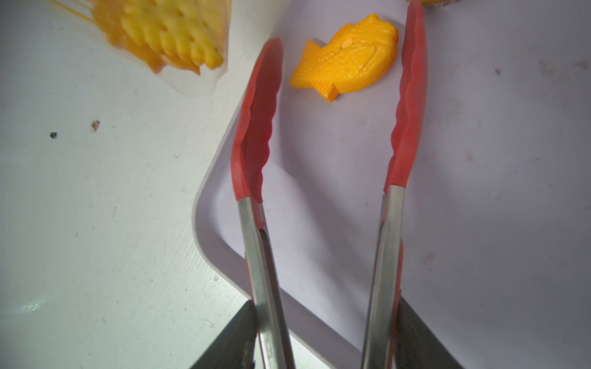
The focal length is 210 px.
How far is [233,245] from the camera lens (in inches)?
5.86

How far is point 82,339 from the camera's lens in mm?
182

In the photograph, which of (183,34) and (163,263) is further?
(163,263)

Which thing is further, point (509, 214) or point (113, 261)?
point (113, 261)

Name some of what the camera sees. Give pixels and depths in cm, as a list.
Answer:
- fish cookie (347, 61): 11.9 cm
- tray (479, 192): 11.4 cm

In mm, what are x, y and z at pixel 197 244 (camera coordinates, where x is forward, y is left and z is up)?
(153, 80, -38)

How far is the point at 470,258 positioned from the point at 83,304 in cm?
30.1

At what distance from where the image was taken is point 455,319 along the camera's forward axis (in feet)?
0.38

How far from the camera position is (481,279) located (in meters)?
0.11

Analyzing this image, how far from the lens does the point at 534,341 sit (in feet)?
0.35

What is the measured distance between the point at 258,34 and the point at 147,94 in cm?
10.7

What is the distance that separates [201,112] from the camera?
0.16m

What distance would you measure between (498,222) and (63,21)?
15.59 inches

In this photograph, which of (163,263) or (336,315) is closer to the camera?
(336,315)

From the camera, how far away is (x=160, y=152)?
0.559 feet

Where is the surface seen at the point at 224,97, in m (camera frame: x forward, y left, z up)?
(0.157, 0.061, 0.065)

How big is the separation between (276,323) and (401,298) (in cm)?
5.0

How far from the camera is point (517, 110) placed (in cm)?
11.2
